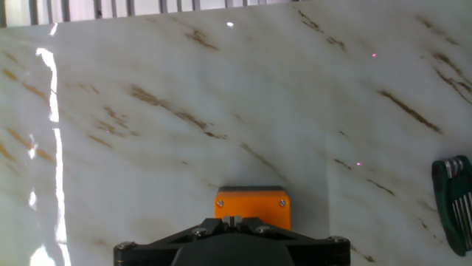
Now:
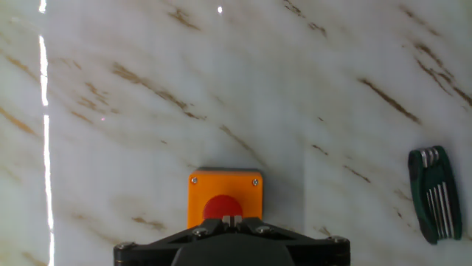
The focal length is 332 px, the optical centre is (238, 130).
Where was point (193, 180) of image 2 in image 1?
[219, 203]
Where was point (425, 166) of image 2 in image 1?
[450, 177]
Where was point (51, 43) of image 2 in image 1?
[65, 67]
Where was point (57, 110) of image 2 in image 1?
[75, 135]
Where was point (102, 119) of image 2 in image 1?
[121, 142]
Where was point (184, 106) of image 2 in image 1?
[204, 125]
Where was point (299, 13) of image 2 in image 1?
[317, 28]
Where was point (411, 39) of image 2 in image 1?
[429, 49]
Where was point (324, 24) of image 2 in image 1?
[342, 37]
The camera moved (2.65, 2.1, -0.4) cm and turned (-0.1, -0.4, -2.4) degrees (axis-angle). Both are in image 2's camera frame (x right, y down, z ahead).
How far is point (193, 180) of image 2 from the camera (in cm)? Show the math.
Match in image 1: (219, 203)
Lens distortion: small
Without the rotation = (219, 203) rotated by (0.1, 0.4, 2.4) degrees = (218, 202)
Parallax in x = 218 - 193 = 25 px
Pixels from centre = 218 - 238 = -20 px
Depth = (focal length · move right - pixels from centre · move ahead) / parallax = (332 · 2.65 - (-20) · (-0.4)) / 25 = (879.8 - 8) / 25 = 871.8 / 25 = 34.9 cm
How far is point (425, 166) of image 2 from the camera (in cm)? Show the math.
Match in image 1: (450, 177)
Lens distortion: small
Without the rotation = (450, 177) rotated by (0.1, 0.4, 2.4) degrees = (451, 186)
Parallax in x = 451 - 425 = 26 px
Pixels from centre = 451 - 238 = 213 px
Depth = (focal length · move right - pixels from centre · move ahead) / parallax = (332 · 2.65 - 213 · (-0.4)) / 26 = (879.8 - (-85.2)) / 26 = 965 / 26 = 37.1 cm
